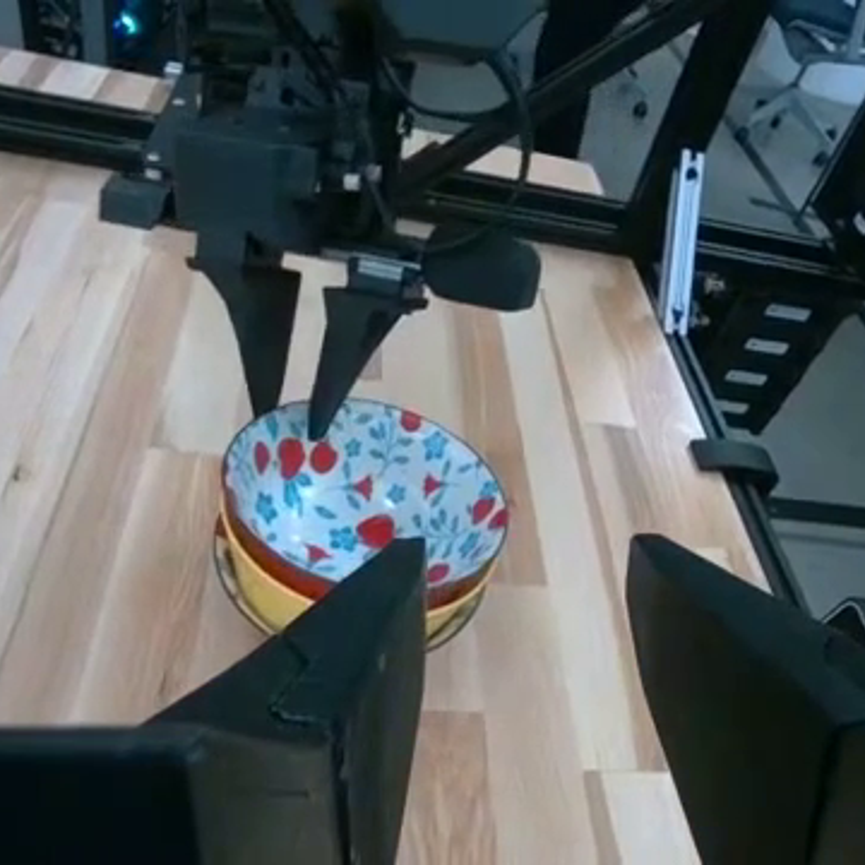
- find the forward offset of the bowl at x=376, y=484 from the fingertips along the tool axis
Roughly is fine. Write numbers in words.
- twenty-five centimetres
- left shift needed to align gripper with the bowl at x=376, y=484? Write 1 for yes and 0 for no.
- 1
